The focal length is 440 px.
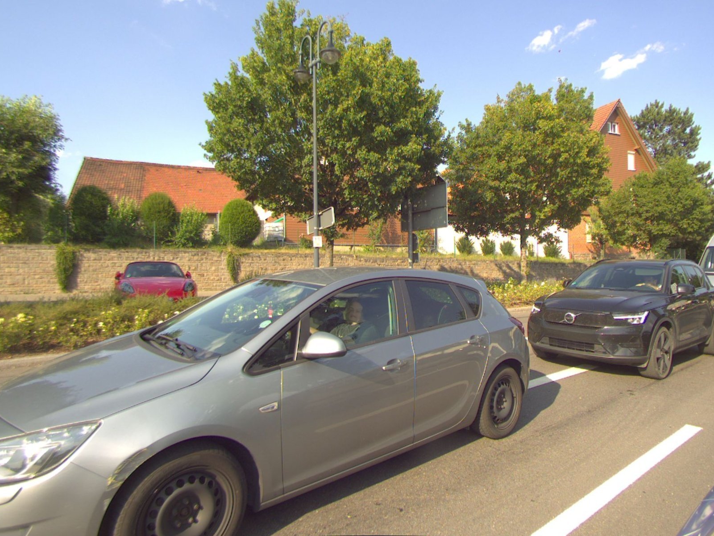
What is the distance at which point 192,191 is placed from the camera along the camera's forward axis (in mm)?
39661

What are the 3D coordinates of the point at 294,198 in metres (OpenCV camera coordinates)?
(-1.95, -2.11, 13.93)

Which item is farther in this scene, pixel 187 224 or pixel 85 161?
pixel 85 161

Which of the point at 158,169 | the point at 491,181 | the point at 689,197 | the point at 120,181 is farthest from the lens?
the point at 158,169

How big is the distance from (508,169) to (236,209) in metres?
13.2

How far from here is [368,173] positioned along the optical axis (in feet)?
39.0

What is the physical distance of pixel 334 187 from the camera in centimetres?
1579

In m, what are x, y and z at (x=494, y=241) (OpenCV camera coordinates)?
(9.52, -1.75, 30.24)

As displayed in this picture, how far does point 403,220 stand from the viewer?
1588 centimetres

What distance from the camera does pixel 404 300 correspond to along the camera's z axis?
3259 millimetres

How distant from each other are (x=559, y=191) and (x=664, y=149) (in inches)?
1172

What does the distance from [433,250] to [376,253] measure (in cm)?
541

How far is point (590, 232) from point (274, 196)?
2932cm

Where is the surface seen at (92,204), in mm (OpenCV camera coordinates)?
(-11910, -2776, 20506)

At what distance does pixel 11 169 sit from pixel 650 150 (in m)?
42.4

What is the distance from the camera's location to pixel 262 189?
13867 millimetres

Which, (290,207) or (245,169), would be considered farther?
(290,207)

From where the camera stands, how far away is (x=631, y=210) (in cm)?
2290

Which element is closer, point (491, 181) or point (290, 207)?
point (290, 207)

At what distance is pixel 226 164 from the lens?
42.0 feet

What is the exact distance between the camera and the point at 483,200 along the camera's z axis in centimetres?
1883

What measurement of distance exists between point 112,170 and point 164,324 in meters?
42.1

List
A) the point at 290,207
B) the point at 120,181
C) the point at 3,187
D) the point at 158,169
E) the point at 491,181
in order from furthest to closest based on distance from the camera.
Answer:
the point at 158,169 > the point at 120,181 > the point at 3,187 > the point at 491,181 > the point at 290,207
